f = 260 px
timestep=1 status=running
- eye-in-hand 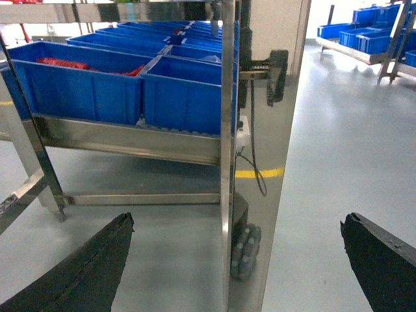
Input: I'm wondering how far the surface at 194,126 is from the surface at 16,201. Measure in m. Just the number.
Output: 0.553
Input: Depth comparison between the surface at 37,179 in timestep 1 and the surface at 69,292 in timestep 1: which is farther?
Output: surface at 37,179 in timestep 1
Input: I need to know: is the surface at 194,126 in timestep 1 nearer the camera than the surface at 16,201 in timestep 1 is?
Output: no
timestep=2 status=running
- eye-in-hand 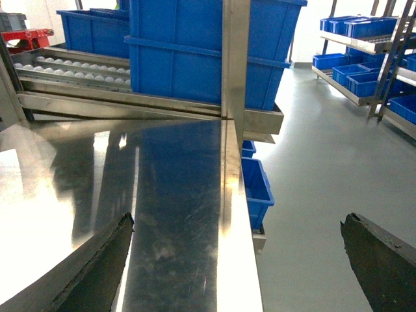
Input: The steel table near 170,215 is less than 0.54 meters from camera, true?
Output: yes
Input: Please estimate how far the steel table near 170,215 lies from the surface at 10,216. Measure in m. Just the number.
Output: 0.245
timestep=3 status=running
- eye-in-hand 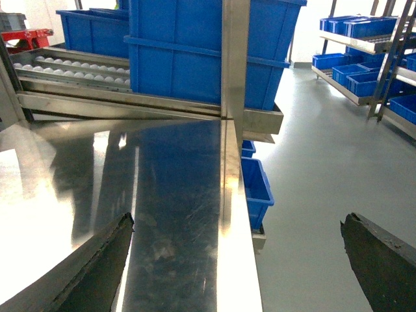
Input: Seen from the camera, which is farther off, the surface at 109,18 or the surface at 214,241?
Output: surface at 109,18
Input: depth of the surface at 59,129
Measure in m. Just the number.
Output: 0.690
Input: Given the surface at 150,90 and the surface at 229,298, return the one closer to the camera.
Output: surface at 229,298
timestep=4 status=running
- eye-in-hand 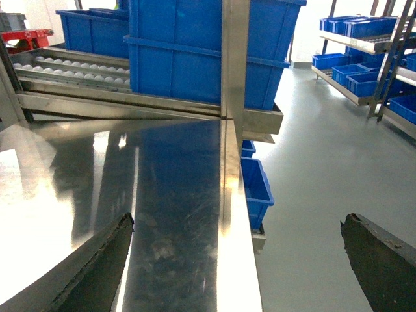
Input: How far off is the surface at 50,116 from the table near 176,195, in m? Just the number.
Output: 0.565
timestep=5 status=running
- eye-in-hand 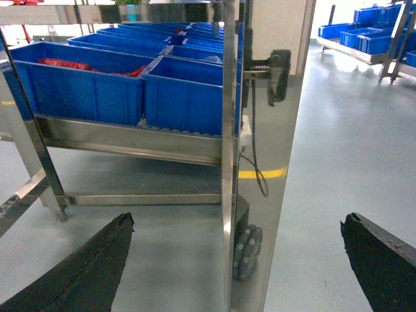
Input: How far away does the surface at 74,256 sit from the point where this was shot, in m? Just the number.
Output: 0.077
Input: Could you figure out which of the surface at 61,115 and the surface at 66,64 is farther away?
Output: surface at 66,64
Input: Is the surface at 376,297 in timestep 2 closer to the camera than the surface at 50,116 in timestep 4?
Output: yes
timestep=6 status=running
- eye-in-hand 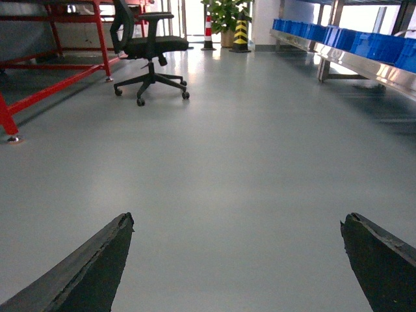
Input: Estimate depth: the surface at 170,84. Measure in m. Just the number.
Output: 2.147
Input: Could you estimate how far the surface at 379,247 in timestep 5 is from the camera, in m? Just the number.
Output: 0.078
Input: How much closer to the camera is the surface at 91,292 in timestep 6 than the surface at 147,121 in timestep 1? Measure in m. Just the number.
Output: 0.802
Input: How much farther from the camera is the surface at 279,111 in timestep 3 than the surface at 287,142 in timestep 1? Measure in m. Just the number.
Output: 0.625
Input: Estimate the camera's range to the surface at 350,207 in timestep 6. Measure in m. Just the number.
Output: 0.987
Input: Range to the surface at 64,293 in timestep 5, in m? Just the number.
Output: 0.065
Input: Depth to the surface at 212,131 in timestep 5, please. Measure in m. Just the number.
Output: 0.919
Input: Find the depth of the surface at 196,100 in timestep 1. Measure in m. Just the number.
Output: 0.849
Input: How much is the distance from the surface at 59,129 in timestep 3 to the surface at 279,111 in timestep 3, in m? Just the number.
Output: 0.636
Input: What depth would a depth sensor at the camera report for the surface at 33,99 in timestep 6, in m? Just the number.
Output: 1.678
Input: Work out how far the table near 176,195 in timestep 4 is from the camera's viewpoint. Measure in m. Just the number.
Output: 0.451
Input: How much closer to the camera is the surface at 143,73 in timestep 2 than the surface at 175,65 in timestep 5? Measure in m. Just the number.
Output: 0.314
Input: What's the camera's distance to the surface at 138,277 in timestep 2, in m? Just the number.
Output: 0.312
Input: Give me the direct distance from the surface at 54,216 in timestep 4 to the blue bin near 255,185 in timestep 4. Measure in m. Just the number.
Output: 1.010
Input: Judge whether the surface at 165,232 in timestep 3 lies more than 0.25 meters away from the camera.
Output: yes
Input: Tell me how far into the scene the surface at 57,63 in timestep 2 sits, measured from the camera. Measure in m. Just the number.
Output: 1.035
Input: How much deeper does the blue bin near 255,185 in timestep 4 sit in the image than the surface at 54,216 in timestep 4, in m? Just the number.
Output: 0.899
